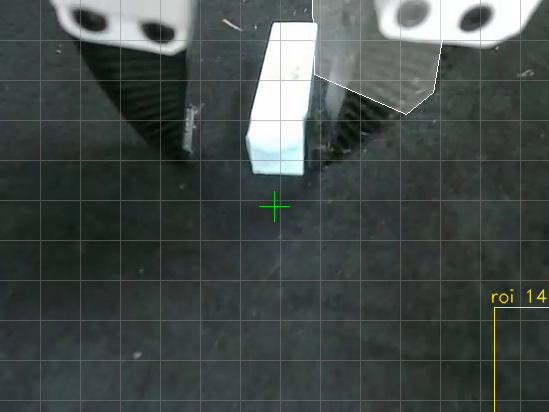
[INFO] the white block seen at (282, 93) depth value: 12.3 centimeters
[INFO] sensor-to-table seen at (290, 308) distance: 9.9 centimeters
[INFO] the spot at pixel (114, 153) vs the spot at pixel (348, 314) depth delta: 2.5 centimeters
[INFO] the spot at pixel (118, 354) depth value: 9.0 centimeters
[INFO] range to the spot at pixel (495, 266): 10.8 centimeters
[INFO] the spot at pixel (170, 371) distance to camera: 8.9 centimeters
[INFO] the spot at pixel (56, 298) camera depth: 9.6 centimeters
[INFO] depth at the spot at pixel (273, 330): 9.5 centimeters
